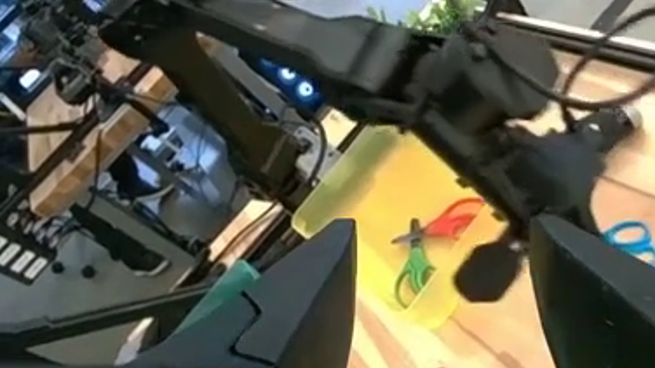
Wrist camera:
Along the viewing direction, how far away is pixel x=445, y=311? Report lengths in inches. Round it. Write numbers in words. Twenty-three inches
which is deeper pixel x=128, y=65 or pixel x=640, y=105 Pixel x=128, y=65
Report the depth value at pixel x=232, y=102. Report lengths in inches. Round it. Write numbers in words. Twenty-six inches
